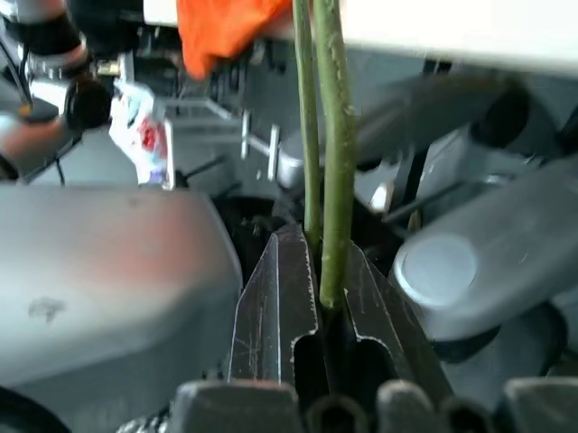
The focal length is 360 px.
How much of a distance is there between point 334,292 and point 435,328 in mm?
247

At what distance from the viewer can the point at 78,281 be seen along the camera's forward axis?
0.227 m

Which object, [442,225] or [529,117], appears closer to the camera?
[442,225]

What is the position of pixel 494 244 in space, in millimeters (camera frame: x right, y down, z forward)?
(163, 22, 278)

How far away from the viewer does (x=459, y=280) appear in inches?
10.69

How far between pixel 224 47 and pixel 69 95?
0.179 metres

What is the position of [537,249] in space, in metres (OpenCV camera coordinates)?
(0.192, 0.026, 0.270)

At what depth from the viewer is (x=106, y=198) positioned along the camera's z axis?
0.309m

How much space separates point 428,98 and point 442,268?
10.98 inches

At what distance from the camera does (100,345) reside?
0.694ft

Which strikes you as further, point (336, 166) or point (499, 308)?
point (499, 308)

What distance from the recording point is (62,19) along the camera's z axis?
34.3 centimetres

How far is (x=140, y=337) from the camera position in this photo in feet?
0.722

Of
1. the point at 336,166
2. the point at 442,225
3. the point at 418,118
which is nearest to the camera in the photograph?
the point at 336,166

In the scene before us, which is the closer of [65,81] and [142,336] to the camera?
[142,336]

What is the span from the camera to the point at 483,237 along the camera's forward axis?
0.283 meters

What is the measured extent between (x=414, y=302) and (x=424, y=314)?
12 mm

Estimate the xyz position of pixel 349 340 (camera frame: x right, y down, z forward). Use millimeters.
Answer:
(11, 21, 61)

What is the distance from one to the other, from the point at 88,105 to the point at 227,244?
0.757 feet

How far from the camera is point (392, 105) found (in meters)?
0.452

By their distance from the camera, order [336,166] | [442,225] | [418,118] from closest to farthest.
[336,166]
[442,225]
[418,118]

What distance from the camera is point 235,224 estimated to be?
1.086 feet

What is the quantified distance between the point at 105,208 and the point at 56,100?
158mm
